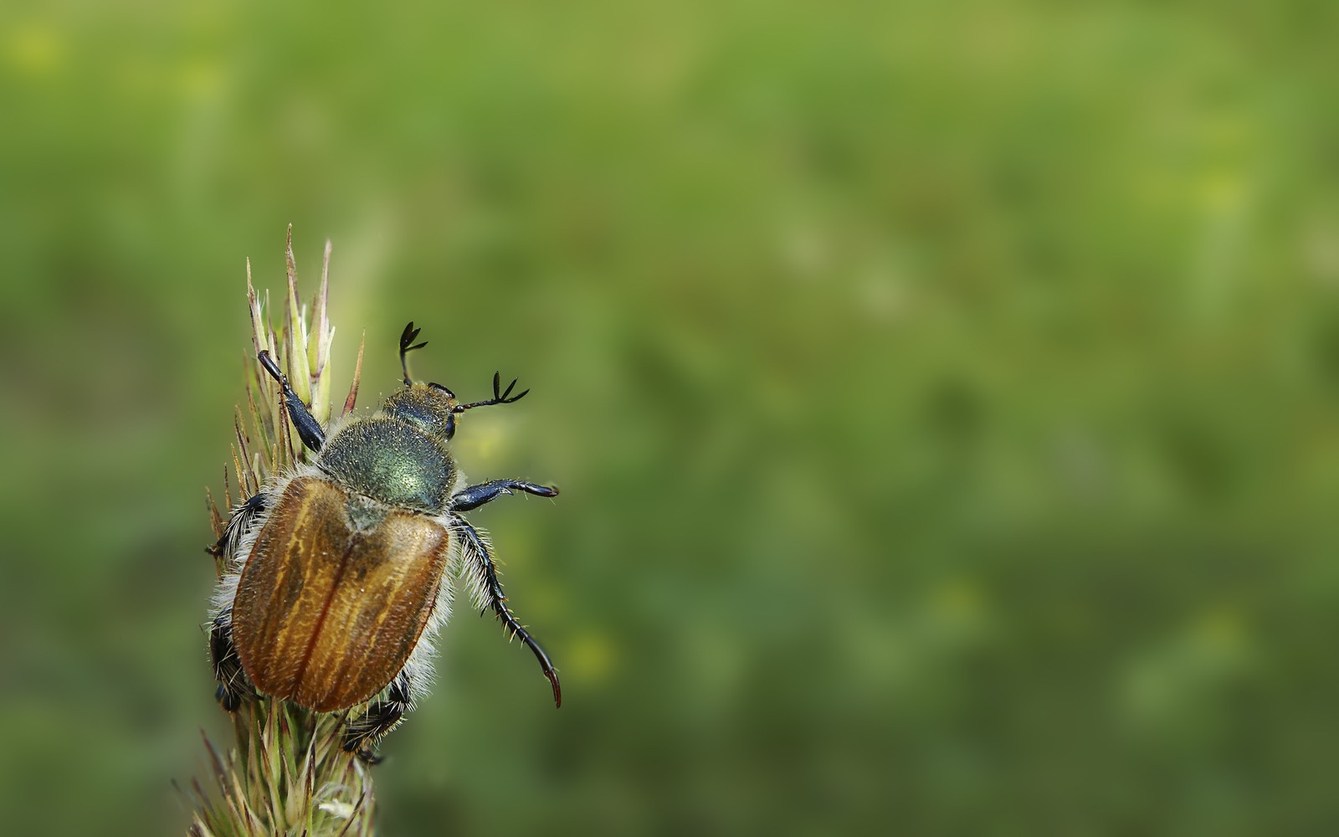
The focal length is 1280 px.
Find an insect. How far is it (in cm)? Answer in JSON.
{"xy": [359, 560], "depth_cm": 4.2}
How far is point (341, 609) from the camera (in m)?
0.04
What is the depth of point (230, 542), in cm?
4.3
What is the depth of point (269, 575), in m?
0.04
